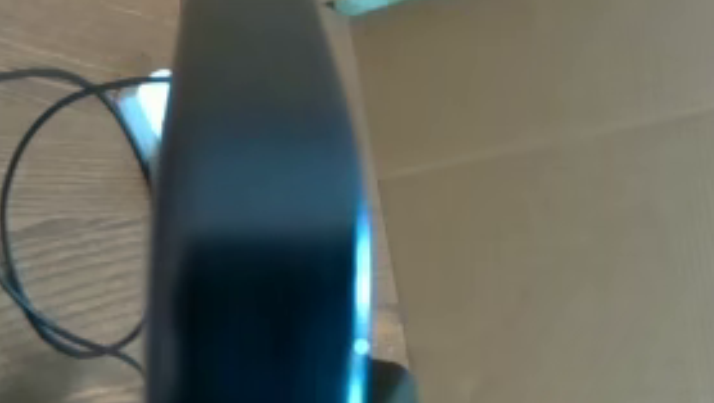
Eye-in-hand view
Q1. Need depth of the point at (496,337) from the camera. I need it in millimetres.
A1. 1068

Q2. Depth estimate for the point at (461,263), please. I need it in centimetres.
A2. 108.6

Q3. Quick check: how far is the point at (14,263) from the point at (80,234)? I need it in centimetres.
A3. 7.2

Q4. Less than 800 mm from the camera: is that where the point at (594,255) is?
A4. no

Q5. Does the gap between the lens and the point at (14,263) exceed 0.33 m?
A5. yes

